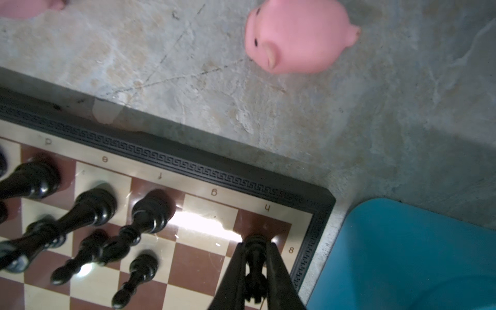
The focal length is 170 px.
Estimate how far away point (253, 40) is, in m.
0.078
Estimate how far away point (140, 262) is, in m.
0.103
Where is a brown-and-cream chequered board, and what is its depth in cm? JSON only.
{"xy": [219, 214], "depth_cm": 10.1}
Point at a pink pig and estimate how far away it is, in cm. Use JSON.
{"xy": [298, 33], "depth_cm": 7.1}
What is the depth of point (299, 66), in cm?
7.9
